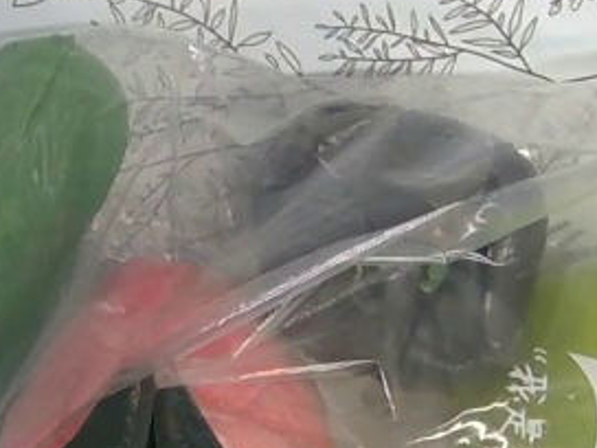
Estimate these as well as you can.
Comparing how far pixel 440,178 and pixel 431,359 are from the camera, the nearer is pixel 431,359.
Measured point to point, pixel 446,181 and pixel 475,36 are 34 mm apart.
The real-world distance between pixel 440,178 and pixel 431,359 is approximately 44 mm.
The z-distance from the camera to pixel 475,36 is 203 mm.
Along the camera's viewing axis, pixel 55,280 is 182 mm out.
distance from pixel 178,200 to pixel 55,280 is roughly 33 mm
